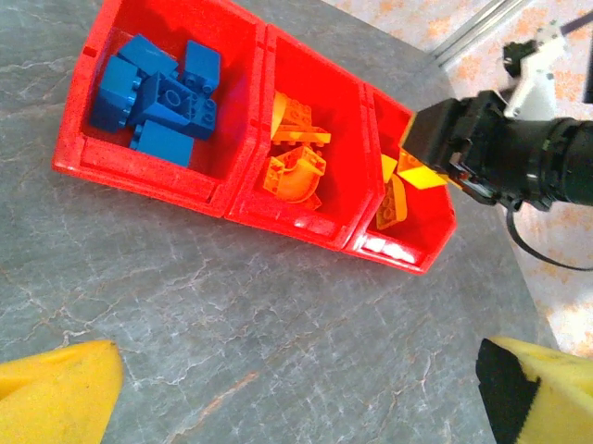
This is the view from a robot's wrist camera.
**Work out how far point (121, 425) is from the camera's viewpoint.**
22.4 centimetres.

**Work out how far point (93, 213) is from the camera's viewpoint.**
26.0 centimetres.

**Work out how far point (321, 367) is from the camera's viewpoint.**
32.0 centimetres.

**Work out how far point (281, 177) is from the camera's viewpoint.**
31.9 centimetres.

**Work out how far point (68, 178) is from the camera's viewpoint.**
25.9 centimetres.

